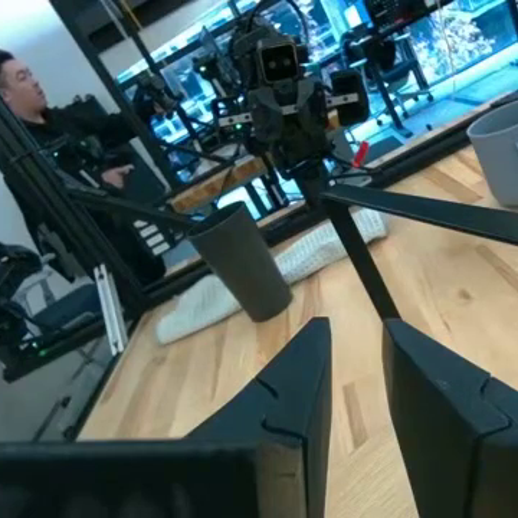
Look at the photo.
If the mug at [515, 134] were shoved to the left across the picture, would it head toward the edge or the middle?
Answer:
the middle
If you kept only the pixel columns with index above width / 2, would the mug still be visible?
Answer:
yes
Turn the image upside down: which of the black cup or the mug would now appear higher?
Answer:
the black cup
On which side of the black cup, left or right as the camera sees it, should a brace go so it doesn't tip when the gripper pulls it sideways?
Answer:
right
